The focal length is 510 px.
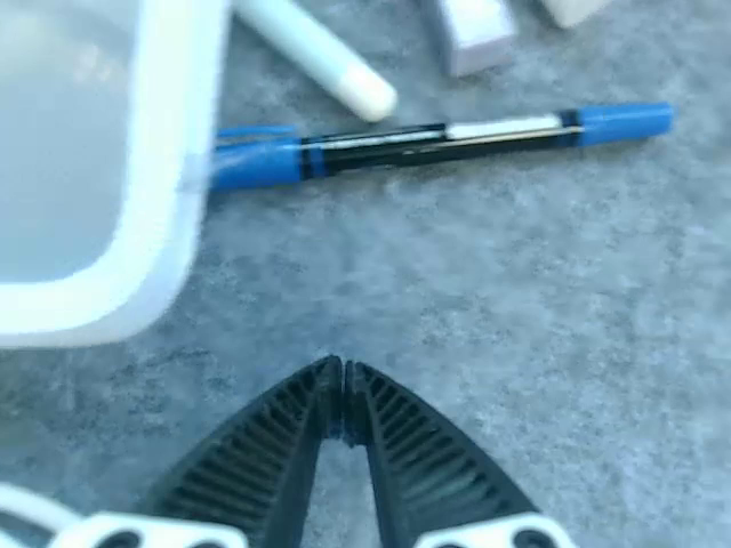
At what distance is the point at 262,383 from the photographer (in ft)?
0.45

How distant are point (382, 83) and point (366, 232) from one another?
0.131 feet

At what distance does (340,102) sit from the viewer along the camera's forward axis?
0.15m

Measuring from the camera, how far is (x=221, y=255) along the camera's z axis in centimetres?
14.1

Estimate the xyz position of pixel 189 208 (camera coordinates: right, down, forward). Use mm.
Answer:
(-38, -13, 104)

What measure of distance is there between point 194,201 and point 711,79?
144 mm

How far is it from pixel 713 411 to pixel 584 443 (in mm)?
35

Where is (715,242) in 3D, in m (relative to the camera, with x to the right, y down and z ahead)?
(0.091, -0.009, 0.140)

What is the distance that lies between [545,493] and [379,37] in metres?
0.13

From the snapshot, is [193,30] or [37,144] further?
[37,144]

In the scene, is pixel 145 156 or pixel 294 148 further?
pixel 294 148

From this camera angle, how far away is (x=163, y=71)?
0.318 ft

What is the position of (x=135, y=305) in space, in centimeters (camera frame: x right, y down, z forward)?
(-4.6, 0.6, 9.8)

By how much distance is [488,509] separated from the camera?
3.22 inches

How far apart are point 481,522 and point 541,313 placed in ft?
0.23

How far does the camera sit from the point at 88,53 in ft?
0.49

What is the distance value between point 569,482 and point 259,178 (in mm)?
113

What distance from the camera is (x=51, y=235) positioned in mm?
143

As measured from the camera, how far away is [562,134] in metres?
0.14

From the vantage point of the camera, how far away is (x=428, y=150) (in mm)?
138
